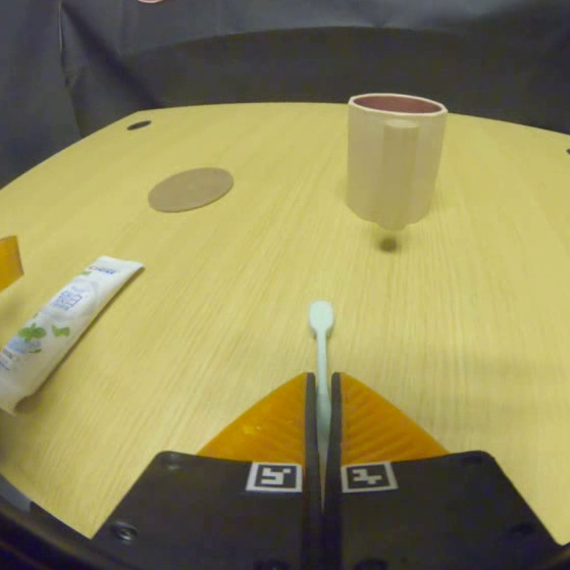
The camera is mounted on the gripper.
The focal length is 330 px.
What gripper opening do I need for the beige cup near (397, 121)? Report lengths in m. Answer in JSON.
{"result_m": 0.071}

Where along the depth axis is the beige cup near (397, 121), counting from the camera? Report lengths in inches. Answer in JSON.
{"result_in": 7.5}

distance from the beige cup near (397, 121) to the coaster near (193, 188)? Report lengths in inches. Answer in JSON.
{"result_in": 9.0}

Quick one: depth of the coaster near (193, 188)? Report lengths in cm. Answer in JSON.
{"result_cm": 32.5}

